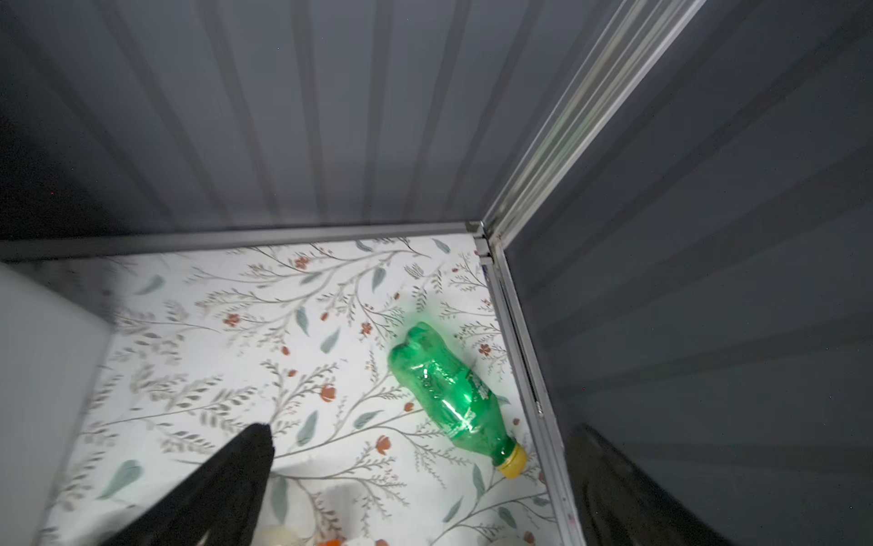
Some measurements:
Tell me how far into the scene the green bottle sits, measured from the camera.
287 mm.
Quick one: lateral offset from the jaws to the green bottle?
36 mm to the right.
